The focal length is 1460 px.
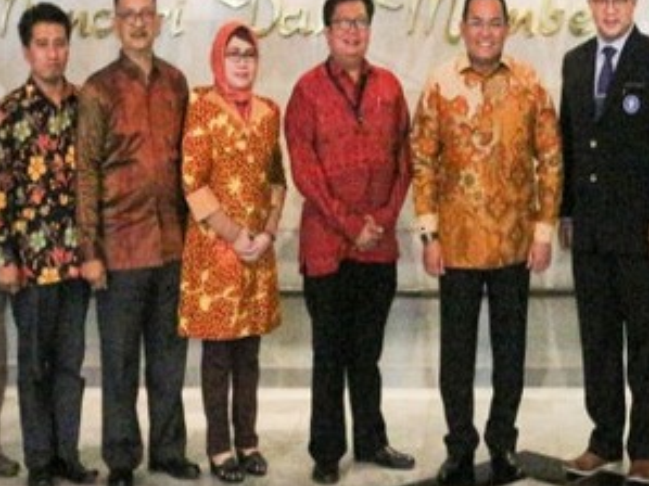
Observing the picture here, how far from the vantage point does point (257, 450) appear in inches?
200

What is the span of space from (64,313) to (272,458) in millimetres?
912

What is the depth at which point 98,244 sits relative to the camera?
479 cm

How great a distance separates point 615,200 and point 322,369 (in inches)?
43.7

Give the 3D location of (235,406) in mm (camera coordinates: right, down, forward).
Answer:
(-287, 539, 5017)

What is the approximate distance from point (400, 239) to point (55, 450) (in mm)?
2028

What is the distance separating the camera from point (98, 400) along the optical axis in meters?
6.25

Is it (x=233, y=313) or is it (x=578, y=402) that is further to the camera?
(x=578, y=402)

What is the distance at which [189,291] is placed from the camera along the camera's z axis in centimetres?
482

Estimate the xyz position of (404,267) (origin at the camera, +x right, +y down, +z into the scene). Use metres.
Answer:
(0.35, 0.11, 6.45)

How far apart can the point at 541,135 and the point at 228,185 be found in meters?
1.02

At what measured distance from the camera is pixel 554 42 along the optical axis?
6.21m

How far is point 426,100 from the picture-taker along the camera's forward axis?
4747 millimetres

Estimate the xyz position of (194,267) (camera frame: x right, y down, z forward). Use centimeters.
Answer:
(-41, 8, 483)

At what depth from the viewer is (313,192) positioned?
15.8 ft

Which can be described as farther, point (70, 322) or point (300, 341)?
point (300, 341)

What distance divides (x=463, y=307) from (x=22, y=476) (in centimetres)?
157

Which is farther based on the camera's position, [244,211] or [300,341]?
[300,341]

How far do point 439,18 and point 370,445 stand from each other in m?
2.08

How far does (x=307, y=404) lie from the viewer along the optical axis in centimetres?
593

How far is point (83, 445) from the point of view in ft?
18.2
